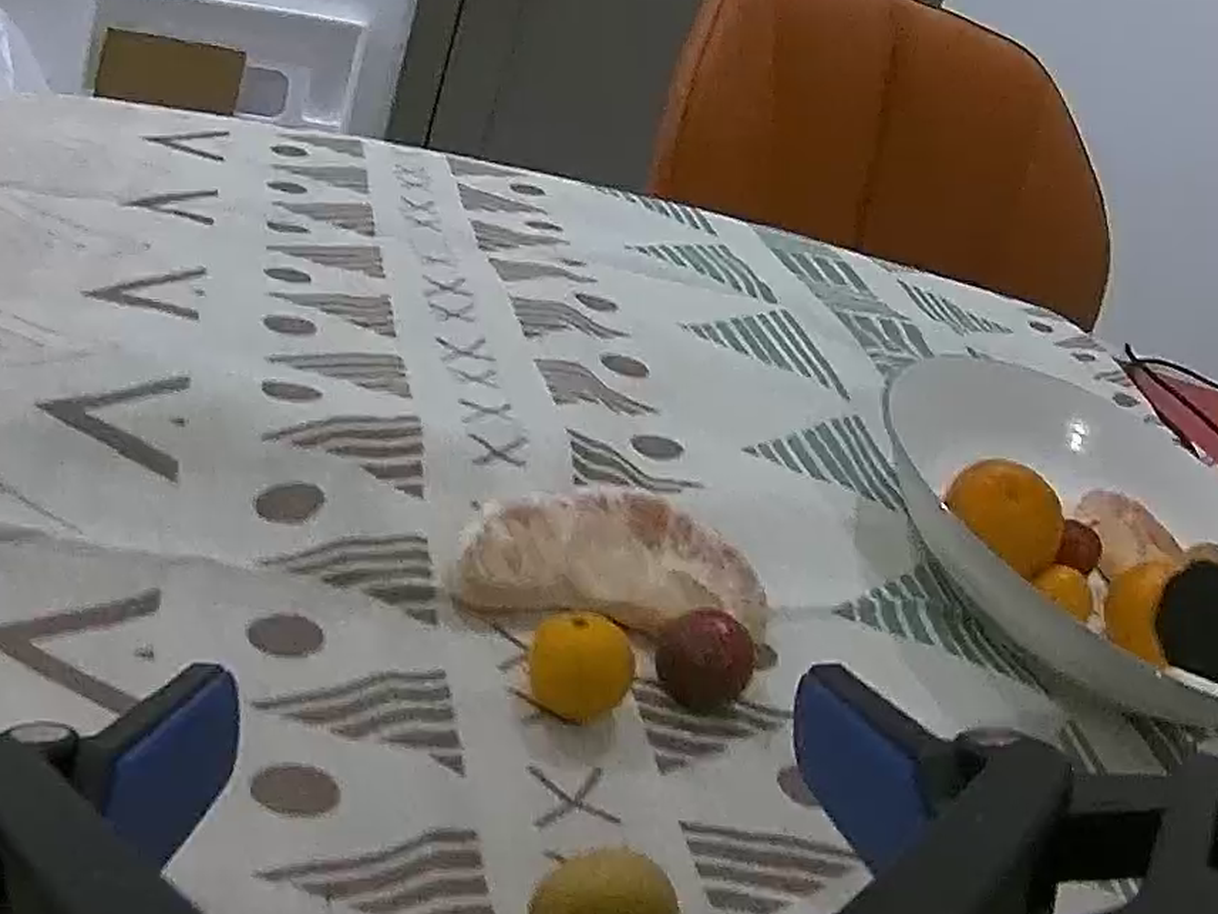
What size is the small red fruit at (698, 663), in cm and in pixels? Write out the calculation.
True size ≈ 2.5 cm
Endpoints: (669, 693), (741, 622)
Size in pixels = sqrt((741 - 669)^2 + (693 - 622)^2) = 101 px
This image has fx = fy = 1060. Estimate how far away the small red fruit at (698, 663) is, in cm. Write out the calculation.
Distance from the camera = focal length * true size / size in pixels = 1060 * 2.5 / 101 = 26.2 cm
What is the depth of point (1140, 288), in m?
1.188
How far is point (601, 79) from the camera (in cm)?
172.1
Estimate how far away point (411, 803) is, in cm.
21.0
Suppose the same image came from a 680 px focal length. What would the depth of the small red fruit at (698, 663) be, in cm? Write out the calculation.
Distance from the camera = focal length * true size / size in pixels = 680 * 2.5 / 101 = 16.8 cm
